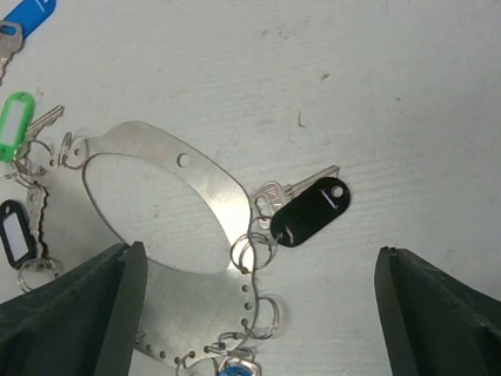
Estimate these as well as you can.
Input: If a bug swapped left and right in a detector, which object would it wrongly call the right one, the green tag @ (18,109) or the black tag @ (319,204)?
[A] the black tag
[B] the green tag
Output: B
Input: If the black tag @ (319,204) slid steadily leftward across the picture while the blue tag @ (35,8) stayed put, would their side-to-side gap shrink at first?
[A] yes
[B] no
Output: A
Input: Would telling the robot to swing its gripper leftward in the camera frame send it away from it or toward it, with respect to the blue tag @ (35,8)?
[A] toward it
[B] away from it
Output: A
